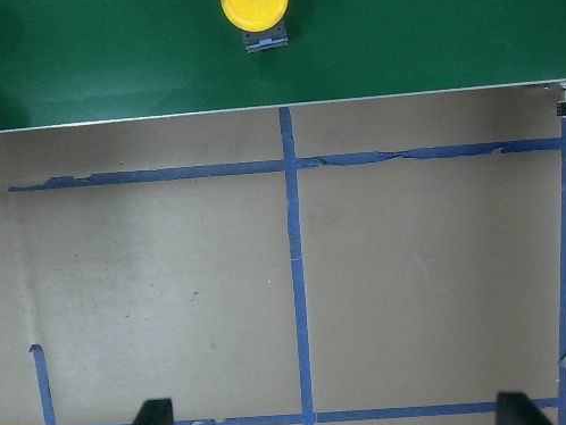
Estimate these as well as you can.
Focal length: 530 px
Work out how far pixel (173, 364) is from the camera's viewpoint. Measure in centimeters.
about 49.3 centimeters
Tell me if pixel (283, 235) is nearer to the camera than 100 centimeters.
yes
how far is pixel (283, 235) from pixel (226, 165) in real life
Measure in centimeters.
about 8.0 centimeters
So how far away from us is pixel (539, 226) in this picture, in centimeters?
about 46.0 centimeters
